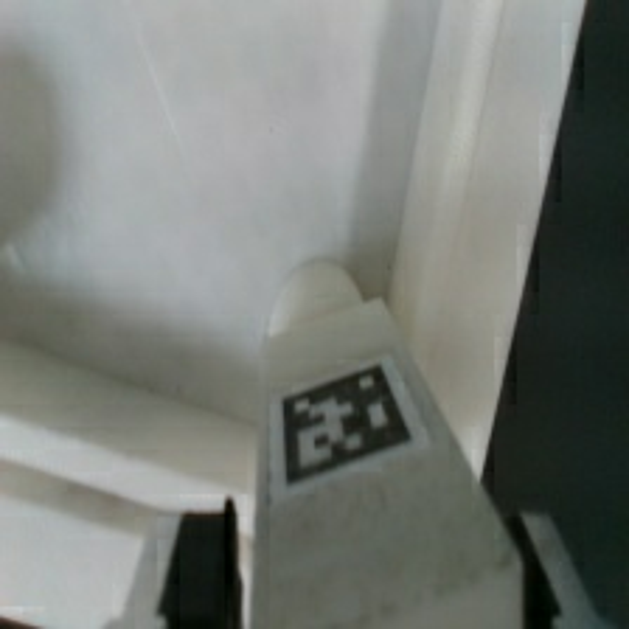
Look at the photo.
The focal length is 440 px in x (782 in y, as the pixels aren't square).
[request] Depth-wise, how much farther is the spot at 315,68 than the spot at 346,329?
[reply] 0.021 meters.
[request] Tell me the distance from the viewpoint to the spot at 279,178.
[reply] 0.133 meters.
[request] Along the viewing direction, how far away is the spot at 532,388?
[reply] 0.153 meters.
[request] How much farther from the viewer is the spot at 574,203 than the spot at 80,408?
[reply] 0.023 meters.
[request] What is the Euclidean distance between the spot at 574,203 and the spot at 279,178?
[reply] 0.096 meters.
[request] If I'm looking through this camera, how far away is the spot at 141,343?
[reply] 0.135 meters.
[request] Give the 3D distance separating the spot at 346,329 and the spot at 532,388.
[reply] 0.081 meters.
